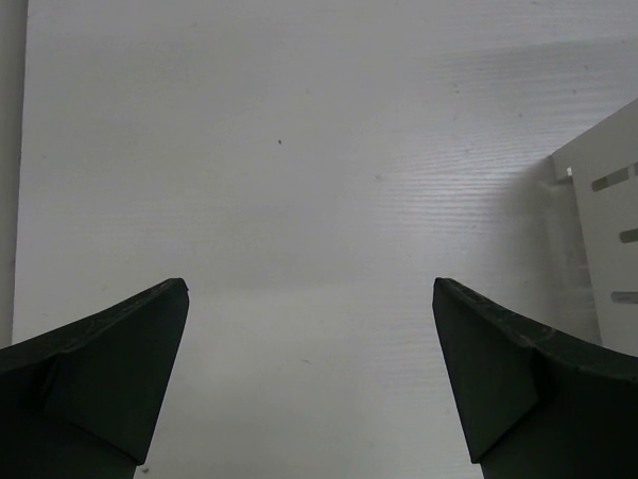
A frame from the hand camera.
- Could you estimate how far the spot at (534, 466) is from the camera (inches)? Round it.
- around 3 in
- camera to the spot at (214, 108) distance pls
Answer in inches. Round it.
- around 11 in
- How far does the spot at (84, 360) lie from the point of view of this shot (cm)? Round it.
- around 9 cm
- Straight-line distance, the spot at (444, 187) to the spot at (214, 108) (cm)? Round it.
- around 16 cm
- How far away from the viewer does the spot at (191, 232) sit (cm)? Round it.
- around 28 cm
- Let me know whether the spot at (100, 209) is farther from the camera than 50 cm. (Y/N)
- N
